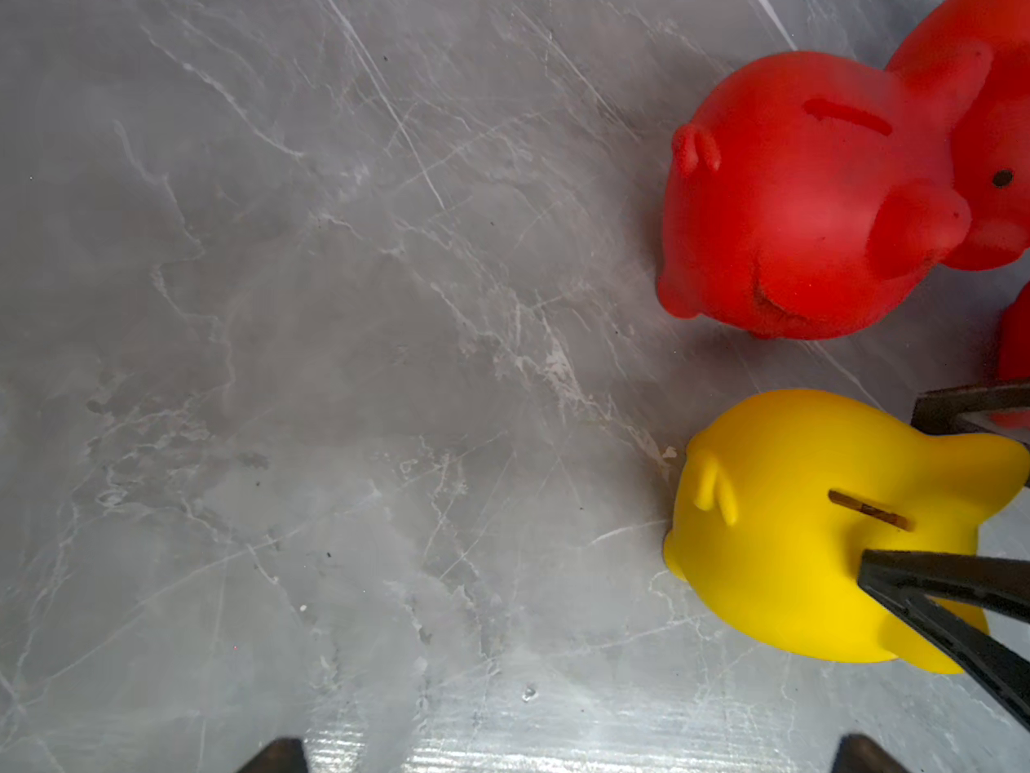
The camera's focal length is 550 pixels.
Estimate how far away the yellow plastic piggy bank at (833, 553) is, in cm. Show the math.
Actual span: about 8.8 cm
Opposite edges: (808, 655), (871, 407)
Apparent span = sqrt((871 - 808)^2 + (655 - 407)^2) = 256 px
Distance = focal length * actual span / apparent span = 550 * 8.8 / 256 = 18.9 cm
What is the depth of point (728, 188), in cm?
20.4
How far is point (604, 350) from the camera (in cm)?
27.4
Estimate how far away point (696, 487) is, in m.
0.205
